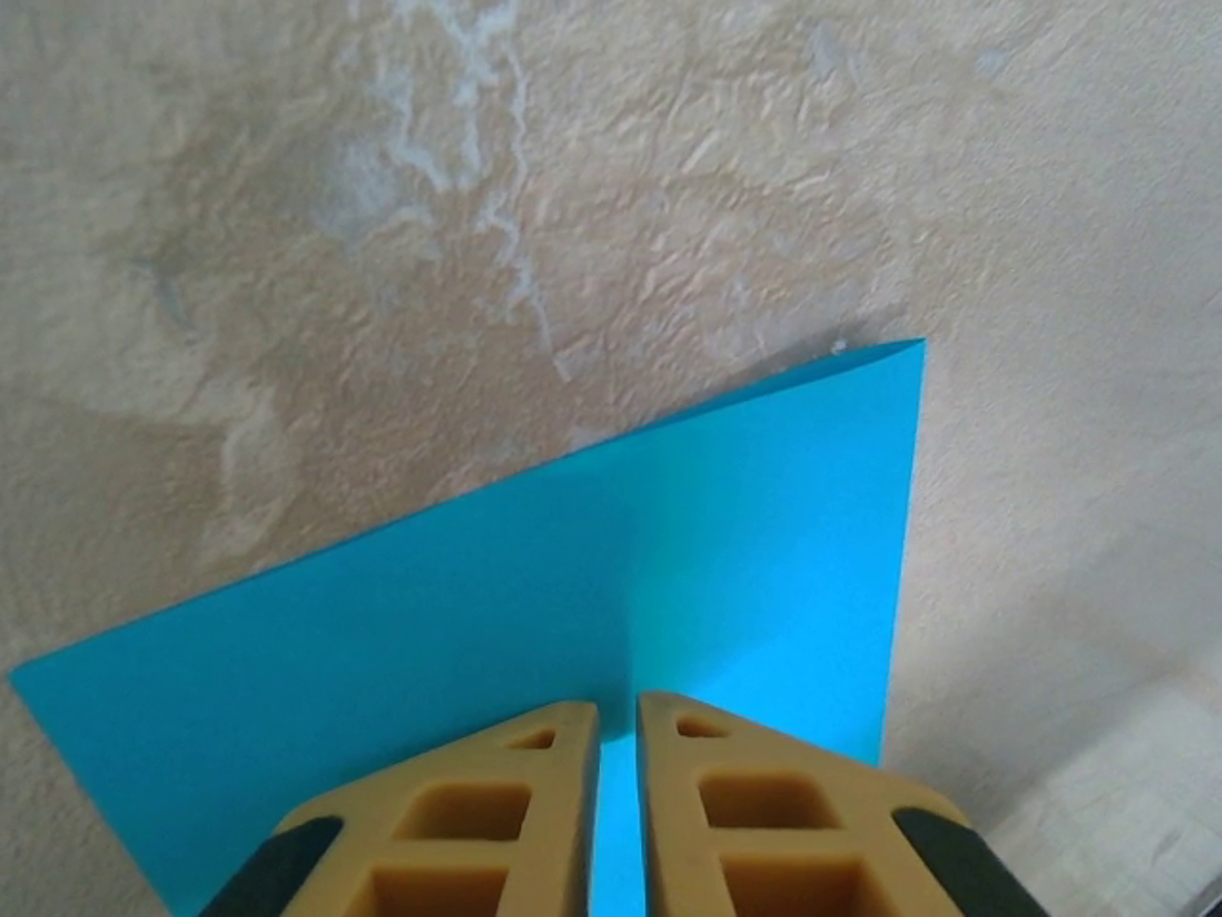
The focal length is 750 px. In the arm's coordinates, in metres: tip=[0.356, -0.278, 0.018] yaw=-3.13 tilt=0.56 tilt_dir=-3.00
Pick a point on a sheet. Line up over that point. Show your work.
Sheet: pixel (573, 574)
Going straight down, the gripper lands at: (609, 725)
Gap right in the image: about -0.006 m
Gap up in the image: about 0.025 m
Image right, in the arm's axes = (cos(yaw), sin(yaw)) = (cos(-3.13), sin(-3.13)) = (-1.000, -0.012)
Image up, in the arm's axes = (-sin(yaw), cos(yaw)) = (0.012, -1.000)
Move = gap right * image right + gap up * image up = -0.006 * (-1.000, -0.012) + 0.025 * (0.012, -1.000) = (0.006, -0.025) m
Goal = tip + move = (0.356, -0.278) + (0.006, -0.025) = (0.362, -0.303) m
Distance to move = sqrt(0.006^2 + (-0.025)^2) = 0.026 m
Lined up to begin with (within 0.02 m)? 0.026 >= 0.02, so no
